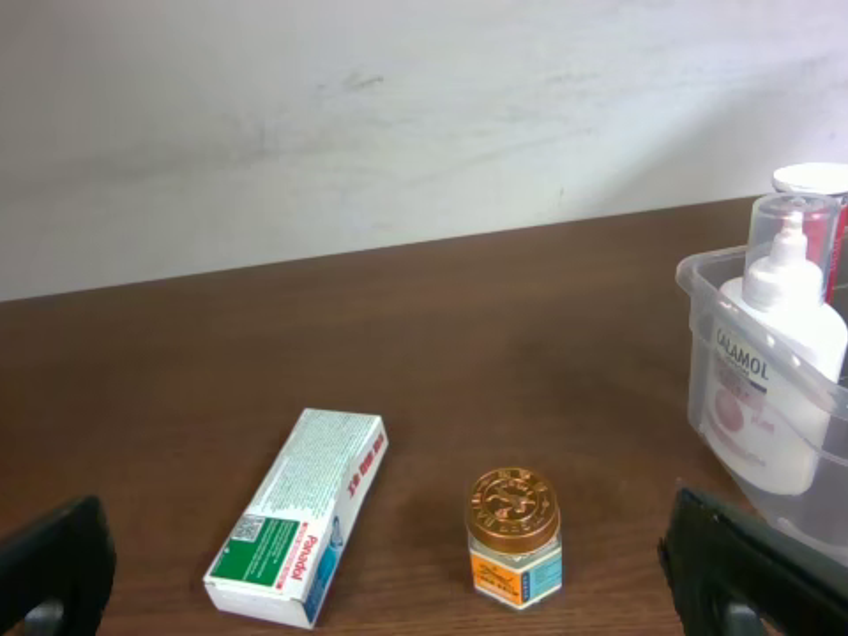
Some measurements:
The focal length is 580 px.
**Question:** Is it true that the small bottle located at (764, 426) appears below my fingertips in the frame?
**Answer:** nope

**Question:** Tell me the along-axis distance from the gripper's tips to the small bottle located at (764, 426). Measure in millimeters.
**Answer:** roughly 141 mm

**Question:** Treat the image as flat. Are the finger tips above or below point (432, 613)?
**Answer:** above

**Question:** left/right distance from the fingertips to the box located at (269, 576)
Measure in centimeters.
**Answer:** left by 5.6 cm

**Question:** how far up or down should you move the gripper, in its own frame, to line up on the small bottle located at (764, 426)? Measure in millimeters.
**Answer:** down by 86 mm

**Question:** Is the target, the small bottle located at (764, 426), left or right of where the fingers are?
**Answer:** right

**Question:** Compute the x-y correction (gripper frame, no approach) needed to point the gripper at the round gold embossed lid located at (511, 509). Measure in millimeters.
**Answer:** right by 49 mm, down by 104 mm

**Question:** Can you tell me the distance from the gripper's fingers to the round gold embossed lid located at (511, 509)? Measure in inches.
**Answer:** roughly 6.3 in

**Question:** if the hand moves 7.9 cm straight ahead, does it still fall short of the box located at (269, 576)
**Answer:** yep

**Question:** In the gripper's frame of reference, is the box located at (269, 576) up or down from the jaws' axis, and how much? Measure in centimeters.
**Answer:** down by 14.5 cm

